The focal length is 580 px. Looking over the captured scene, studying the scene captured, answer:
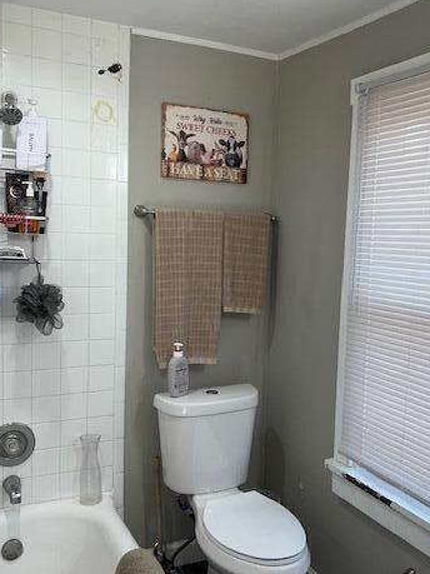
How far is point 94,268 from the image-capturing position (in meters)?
2.44

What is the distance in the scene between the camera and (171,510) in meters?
2.71

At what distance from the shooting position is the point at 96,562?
2283mm

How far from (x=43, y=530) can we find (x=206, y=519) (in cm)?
67

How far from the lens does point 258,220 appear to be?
2668 mm

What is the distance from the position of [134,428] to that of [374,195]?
56.5 inches

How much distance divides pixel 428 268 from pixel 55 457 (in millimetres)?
1667

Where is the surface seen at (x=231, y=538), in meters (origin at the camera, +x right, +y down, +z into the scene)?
(0.06, 0.90, 2.08)

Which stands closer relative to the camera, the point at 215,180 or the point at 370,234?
the point at 370,234

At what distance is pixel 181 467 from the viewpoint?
239 centimetres

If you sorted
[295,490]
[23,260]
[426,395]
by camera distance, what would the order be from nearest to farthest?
[426,395], [23,260], [295,490]

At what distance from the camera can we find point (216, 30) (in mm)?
2409

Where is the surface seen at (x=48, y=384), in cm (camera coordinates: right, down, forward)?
(-68, 40, 241)

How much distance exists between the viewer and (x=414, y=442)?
75.8 inches

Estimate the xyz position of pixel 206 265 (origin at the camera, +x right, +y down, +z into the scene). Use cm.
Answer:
(-3, -9, 259)

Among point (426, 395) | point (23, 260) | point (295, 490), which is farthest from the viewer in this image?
point (295, 490)

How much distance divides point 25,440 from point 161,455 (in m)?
0.56

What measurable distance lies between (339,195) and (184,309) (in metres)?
0.83

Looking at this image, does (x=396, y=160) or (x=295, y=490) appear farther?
(x=295, y=490)

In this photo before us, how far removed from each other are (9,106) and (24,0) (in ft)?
1.29

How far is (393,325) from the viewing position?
203cm

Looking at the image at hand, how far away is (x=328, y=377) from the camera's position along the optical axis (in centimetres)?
240
